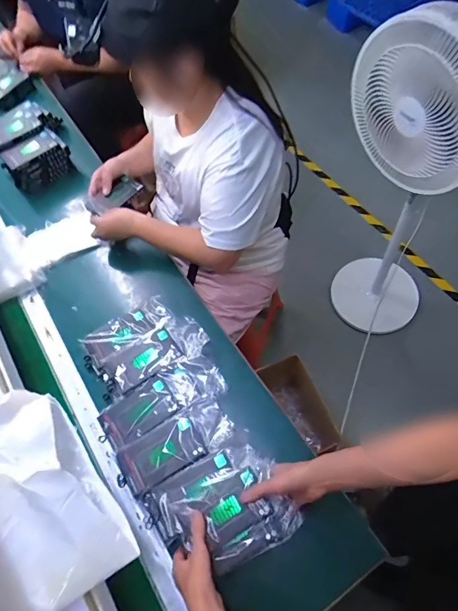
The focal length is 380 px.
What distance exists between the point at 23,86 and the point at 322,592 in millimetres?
1547

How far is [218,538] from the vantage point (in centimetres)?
54.8

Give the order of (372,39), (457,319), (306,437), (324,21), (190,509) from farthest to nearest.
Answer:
1. (324,21)
2. (457,319)
3. (306,437)
4. (372,39)
5. (190,509)

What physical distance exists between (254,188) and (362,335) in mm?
959

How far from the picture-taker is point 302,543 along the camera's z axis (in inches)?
29.48

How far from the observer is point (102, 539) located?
39.0 centimetres

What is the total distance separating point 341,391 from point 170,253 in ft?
3.450

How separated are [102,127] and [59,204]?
504 millimetres

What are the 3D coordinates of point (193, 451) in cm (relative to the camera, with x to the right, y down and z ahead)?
(-5.9, 24.4, 62.8)

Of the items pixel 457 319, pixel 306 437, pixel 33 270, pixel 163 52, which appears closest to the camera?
pixel 163 52

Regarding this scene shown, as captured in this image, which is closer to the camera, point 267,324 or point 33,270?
point 33,270

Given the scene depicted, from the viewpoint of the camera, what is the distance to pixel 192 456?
24.52 inches

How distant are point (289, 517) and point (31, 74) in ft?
4.541

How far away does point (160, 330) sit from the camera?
2.528 ft

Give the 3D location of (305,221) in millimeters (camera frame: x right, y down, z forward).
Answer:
(378, -414, 1899)

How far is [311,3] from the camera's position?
2.315 m

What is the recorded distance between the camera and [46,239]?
3.035 ft

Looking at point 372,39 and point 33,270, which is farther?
point 33,270

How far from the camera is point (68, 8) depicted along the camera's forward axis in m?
1.197

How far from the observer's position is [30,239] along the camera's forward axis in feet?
3.002

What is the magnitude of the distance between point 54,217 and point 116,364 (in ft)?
1.740

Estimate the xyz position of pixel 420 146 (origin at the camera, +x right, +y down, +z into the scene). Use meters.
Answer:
(0.405, -0.334, 0.805)

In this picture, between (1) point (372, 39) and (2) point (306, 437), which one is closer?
(1) point (372, 39)
